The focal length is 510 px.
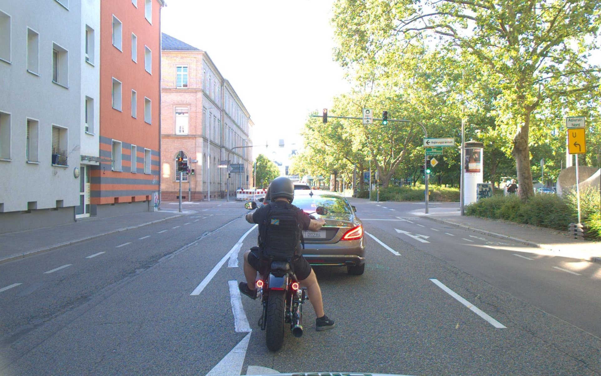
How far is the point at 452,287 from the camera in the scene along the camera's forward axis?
7.91 m

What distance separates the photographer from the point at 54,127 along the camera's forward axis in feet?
58.8

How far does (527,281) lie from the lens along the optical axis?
8.58 meters

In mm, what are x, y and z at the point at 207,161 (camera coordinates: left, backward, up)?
(9911, -51232, 2279)

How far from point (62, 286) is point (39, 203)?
9.89 metres

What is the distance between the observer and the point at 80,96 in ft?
64.4

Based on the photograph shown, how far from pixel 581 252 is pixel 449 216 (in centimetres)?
1347

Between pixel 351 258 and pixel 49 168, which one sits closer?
pixel 351 258

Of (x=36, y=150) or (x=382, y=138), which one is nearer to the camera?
(x=36, y=150)

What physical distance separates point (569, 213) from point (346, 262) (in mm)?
11651

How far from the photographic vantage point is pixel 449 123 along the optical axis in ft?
167

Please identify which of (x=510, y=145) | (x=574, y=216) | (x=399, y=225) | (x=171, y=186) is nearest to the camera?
(x=574, y=216)

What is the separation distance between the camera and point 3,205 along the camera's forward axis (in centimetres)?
1460

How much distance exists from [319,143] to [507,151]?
166ft

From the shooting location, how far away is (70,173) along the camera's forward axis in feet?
61.9

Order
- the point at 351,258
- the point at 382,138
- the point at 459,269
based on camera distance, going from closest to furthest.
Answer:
the point at 351,258 < the point at 459,269 < the point at 382,138

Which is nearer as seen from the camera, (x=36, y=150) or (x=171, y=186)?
(x=36, y=150)

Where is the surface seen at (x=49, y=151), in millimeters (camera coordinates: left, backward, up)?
(8712, -17220, 1096)

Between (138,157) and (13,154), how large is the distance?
39.4ft

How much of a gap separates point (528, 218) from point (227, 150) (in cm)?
4791

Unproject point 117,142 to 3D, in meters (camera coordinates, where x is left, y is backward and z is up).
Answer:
(9.04, -24.29, 1.95)

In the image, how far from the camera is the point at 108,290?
7714 millimetres

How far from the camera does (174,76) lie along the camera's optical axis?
4813cm
